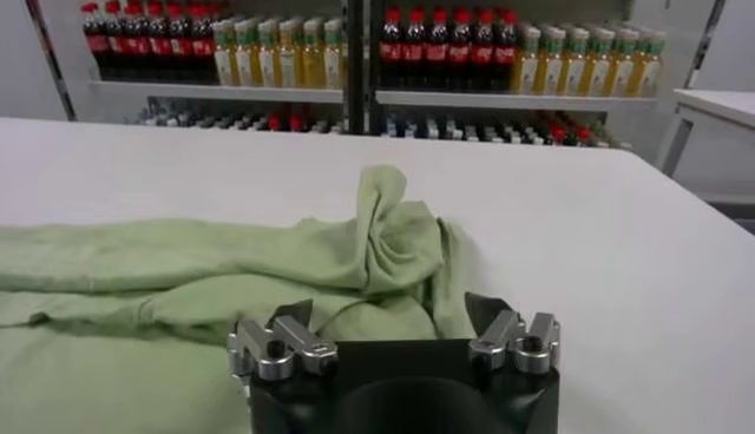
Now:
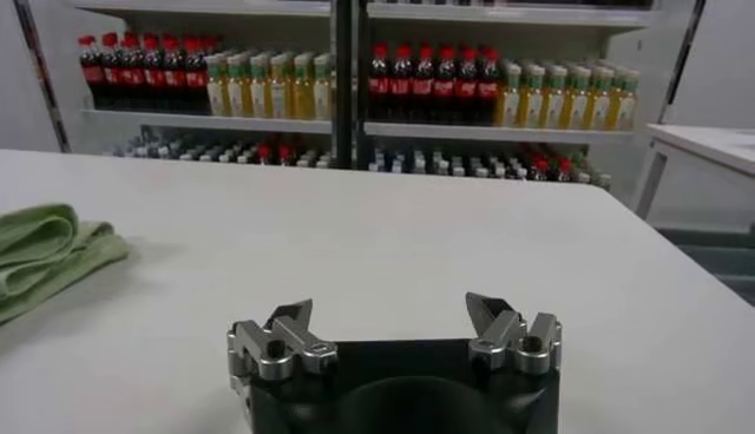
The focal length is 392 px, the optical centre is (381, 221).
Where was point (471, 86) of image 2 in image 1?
[487, 51]
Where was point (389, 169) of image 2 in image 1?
[402, 137]
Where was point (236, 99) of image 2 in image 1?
[244, 68]
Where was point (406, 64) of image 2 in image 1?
[419, 28]
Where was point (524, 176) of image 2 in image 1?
[541, 144]
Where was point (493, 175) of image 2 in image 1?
[509, 143]
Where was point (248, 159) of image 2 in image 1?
[257, 130]
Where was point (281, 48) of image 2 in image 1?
[289, 14]
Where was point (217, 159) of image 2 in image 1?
[226, 129]
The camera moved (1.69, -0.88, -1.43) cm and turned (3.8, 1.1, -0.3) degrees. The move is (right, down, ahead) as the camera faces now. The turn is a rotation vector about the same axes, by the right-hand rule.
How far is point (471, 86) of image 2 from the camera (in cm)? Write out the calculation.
Same point in image 1: (487, 51)
Lens distortion: small
With the camera's turn undone = (487, 51) rotated by (-3.8, -1.1, 0.3) degrees = (477, 82)
Parallax in x = 477 - 471 = 6 px, too small to triangulate
Estimated depth ≈ 124.5 cm
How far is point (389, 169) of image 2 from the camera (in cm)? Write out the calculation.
Same point in image 1: (402, 137)
Lens distortion: small
With the camera's turn undone = (402, 137) rotated by (-3.8, -1.1, 0.3) degrees = (395, 164)
Parallax in x = 395 - 389 = 6 px, too small to triangulate
Estimated depth ≈ 141.0 cm
